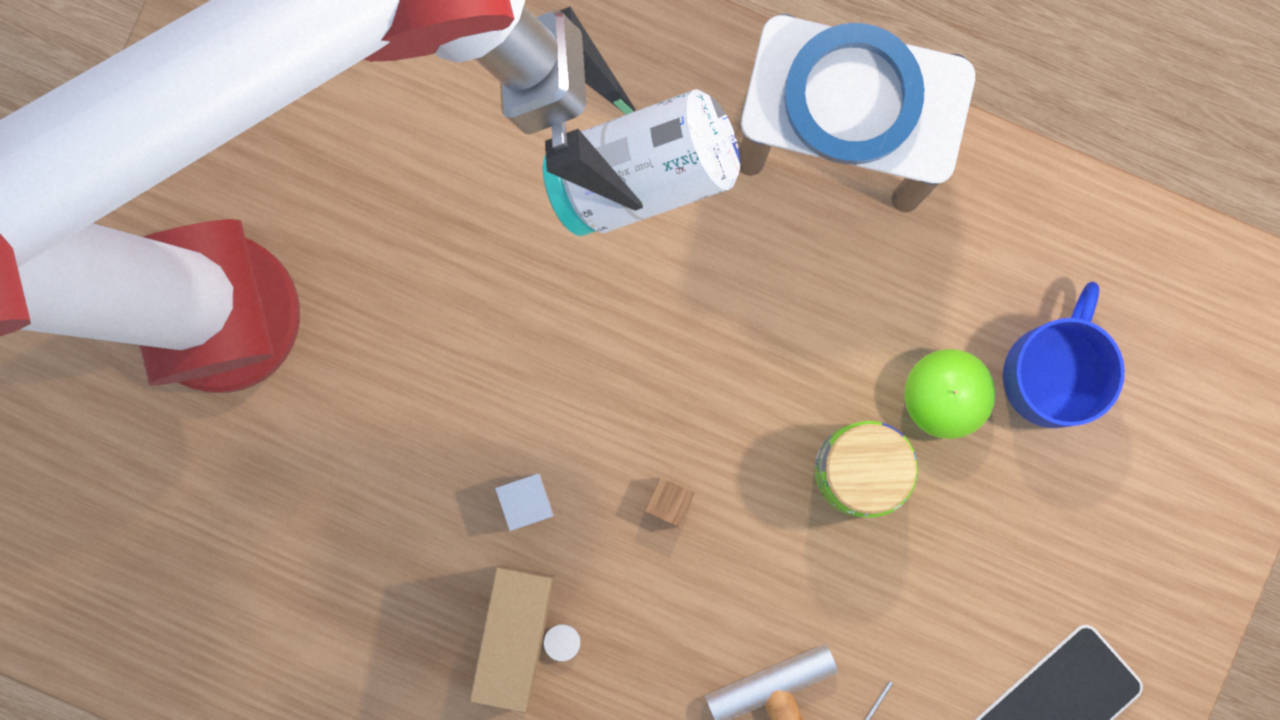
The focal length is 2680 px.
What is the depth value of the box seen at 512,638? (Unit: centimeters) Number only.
215
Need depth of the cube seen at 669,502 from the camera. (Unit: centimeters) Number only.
222
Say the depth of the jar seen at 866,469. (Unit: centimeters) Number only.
215
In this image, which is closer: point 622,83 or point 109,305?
point 109,305
